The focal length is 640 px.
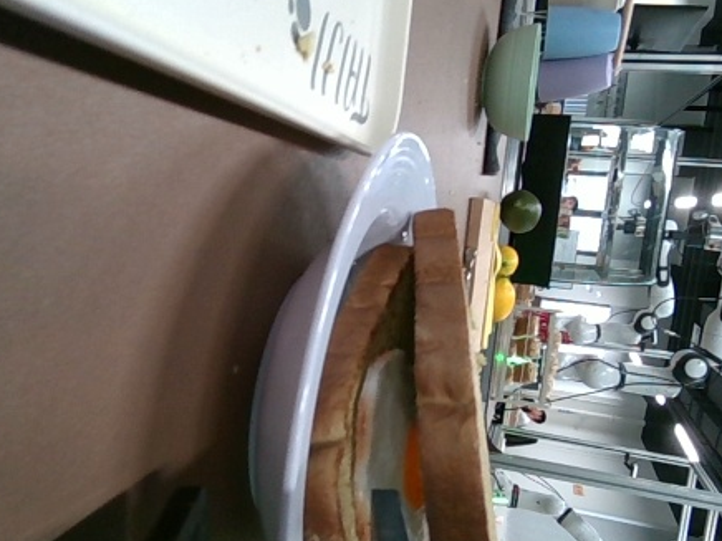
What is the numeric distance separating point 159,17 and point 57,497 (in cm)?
10.3

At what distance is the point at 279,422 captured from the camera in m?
0.180

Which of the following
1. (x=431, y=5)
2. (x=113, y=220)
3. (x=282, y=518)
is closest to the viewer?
(x=113, y=220)

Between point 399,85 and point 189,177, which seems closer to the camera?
point 189,177

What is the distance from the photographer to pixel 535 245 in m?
1.727

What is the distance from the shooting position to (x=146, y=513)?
157mm

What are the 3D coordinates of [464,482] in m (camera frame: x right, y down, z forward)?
(0.032, 0.065, 0.196)

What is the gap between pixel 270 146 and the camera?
207 millimetres

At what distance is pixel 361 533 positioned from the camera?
0.210 metres

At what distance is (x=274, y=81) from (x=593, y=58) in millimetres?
939

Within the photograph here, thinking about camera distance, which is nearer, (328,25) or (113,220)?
(113,220)

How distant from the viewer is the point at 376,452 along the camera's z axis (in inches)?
8.68

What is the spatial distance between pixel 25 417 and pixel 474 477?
0.131m

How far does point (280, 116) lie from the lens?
0.191 metres

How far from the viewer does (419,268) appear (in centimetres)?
25.7

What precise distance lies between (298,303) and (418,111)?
0.262m

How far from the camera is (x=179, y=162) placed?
15.6 centimetres

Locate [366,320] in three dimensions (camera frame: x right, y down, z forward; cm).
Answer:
(0.2, 1.9, 23.8)

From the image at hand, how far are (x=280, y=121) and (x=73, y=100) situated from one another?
0.323 ft

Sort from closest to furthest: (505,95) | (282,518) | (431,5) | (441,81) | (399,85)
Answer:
(282,518) < (399,85) < (431,5) < (441,81) < (505,95)

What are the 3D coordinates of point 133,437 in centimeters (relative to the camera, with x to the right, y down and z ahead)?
(-5.4, 4.0, 14.8)

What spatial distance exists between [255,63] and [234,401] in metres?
0.103

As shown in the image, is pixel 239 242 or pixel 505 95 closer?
pixel 239 242
